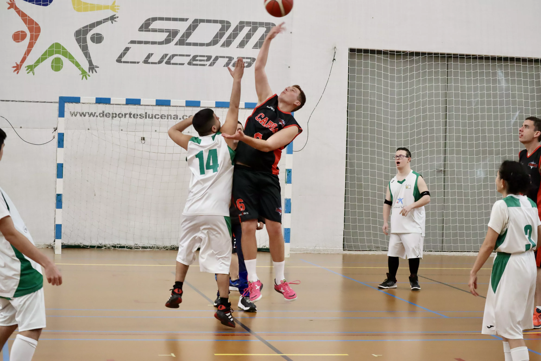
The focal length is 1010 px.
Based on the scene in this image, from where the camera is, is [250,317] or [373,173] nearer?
[250,317]

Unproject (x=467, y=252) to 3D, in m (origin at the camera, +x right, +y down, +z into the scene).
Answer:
(4.06, 1.49, 20.80)

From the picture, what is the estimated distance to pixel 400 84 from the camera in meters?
20.5

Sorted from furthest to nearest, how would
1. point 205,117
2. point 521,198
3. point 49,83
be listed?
point 49,83 > point 205,117 > point 521,198

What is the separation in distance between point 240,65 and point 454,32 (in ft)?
42.9

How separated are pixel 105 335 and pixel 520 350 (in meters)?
3.22

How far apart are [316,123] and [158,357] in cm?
1335

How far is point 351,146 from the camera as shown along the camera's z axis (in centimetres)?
2030

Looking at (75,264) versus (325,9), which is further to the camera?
(325,9)

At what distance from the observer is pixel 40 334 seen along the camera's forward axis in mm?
4812

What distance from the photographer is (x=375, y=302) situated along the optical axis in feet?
35.4

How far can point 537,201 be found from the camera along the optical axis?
9.23m

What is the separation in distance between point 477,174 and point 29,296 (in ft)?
56.2

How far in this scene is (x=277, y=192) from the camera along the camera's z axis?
9.05 meters

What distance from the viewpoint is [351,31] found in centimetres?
1995

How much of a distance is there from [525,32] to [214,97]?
6.81 meters

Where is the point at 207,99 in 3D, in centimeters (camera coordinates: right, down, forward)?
(-120, -154, 1923)

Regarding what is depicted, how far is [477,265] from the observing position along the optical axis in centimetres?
608

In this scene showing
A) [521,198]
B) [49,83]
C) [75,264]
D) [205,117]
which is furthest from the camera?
[49,83]

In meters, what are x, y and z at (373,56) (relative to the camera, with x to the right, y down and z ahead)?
(2.08, -2.50, 20.33)

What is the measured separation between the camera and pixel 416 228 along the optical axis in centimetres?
1251

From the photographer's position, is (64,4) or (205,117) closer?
(205,117)

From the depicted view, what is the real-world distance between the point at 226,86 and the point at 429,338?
11.8 metres
